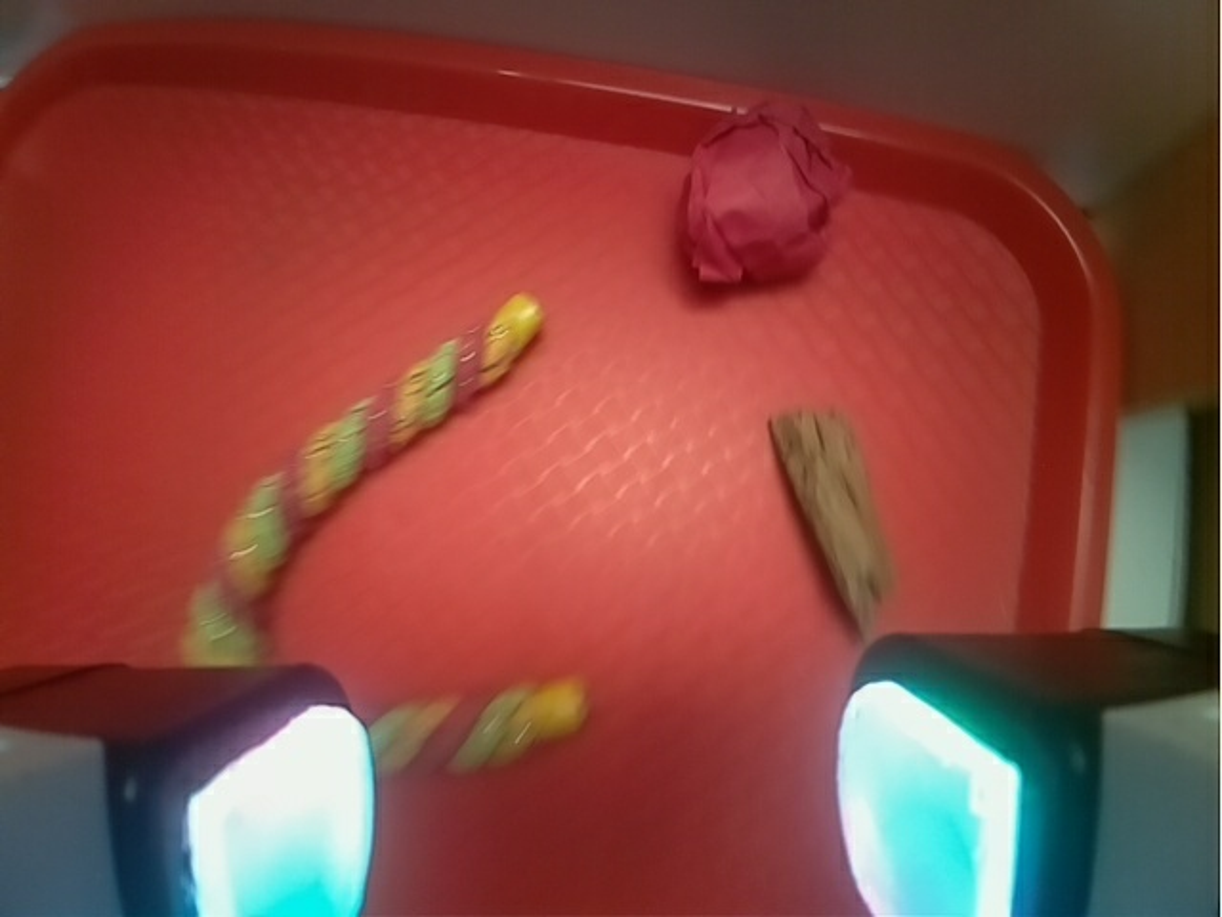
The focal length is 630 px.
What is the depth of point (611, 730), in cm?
17.9
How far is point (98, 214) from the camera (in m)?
0.20
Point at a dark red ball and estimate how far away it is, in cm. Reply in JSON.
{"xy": [766, 193], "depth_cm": 16.7}
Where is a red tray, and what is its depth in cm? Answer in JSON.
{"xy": [287, 190], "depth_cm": 20.3}
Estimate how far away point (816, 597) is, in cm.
18.5
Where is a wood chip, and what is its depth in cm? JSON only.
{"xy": [835, 511], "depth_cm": 17.6}
